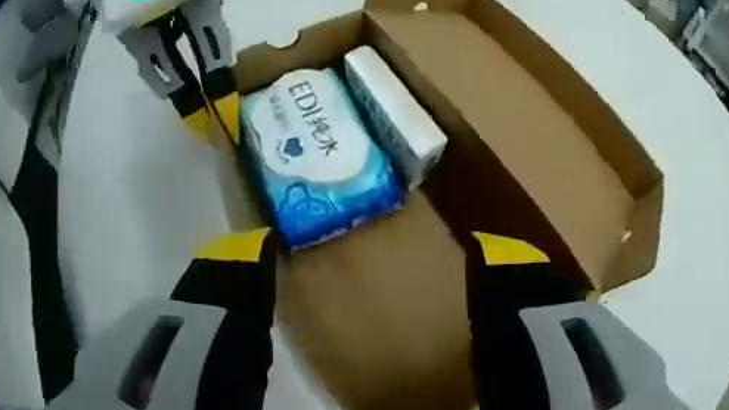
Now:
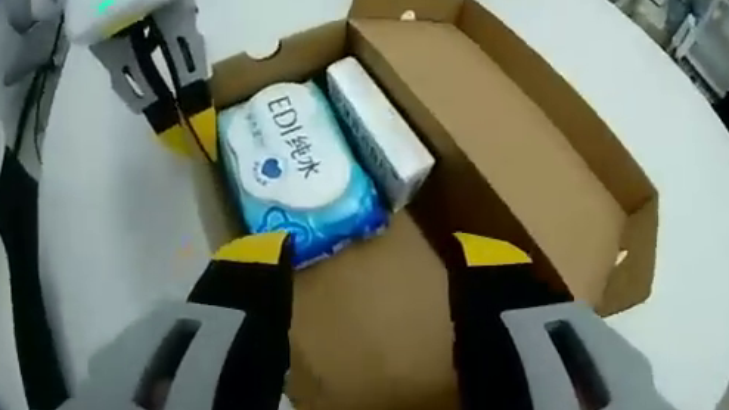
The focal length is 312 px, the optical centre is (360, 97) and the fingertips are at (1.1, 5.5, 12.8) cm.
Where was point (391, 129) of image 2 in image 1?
[406, 111]
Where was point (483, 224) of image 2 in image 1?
[495, 199]
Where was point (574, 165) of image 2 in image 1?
[583, 148]
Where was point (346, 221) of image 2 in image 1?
[364, 196]
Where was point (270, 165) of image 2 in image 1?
[292, 144]
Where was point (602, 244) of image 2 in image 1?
[609, 222]
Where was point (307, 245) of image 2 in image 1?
[326, 219]
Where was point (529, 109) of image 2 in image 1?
[538, 94]
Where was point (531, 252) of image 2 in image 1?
[547, 245]
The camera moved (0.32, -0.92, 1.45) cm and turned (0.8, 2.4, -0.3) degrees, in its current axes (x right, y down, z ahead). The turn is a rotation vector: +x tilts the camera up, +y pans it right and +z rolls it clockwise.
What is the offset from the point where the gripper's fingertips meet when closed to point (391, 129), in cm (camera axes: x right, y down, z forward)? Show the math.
Same point in image 1: (406, 111)
Lens distortion: small
Without the rotation = (406, 111) rotated by (-0.8, -2.4, 0.3) degrees = (393, 115)
Shift in y = 115 - 129 = -14 px
Pixels from centre = 115 - 97 = 18 px
Depth = (focal length * move down - pixels from centre * move ahead) / shift = (312 * (-0.92) - 18 * 1.45) / (-14) = (-287.04 - 26.1) / (-14) = -313.14 / (-14) = 22.4 cm
Right of the camera = (x - centre x) * depth / focal length = (391 - 360) * 22.4 / 312 = 2.2 cm
Down from the camera = (y - centre y) * depth / focal length = (129 - 97) * 22.4 / 312 = 2.3 cm
From the fingertips = (right, down, depth) - fingertips = (2.2, 2.3, 22.4) - (1.1, 5.5, 12.8) = (1.1, -3.2, 9.6) cm
Would closing now pinch that exact spot? no
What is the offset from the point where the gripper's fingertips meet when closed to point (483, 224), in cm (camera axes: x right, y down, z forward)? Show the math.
Same point in image 1: (495, 199)
Lens distortion: too large to triangulate
Estimated depth ~ 17.6 cm
Right of the camera ~ 7.8 cm
Down from the camera ~ 8.1 cm
From the fingertips = (right, down, depth) - fingertips = (7.8, 8.1, 17.6) - (1.1, 5.5, 12.8) = (6.7, 2.6, 4.8) cm
Would closing now pinch that exact spot? no
